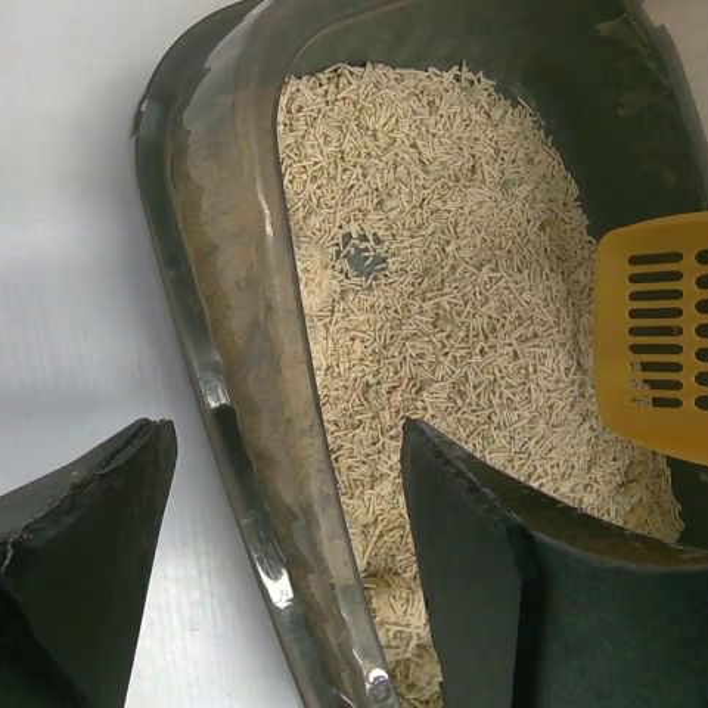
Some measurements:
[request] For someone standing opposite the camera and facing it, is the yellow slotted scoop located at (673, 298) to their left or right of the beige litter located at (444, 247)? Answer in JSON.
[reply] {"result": "left"}
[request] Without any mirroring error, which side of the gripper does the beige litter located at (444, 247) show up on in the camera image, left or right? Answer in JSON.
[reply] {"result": "right"}
